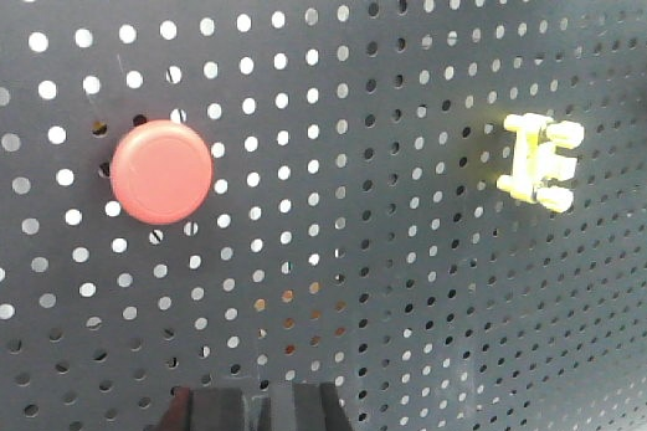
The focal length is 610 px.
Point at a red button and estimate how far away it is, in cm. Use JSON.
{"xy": [162, 164], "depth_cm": 22.3}
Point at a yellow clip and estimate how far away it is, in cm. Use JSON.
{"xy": [543, 136], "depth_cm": 30.4}
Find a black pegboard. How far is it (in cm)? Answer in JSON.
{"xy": [484, 328], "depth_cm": 38.9}
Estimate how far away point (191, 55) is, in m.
0.238
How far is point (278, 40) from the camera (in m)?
0.252
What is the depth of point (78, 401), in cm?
26.7
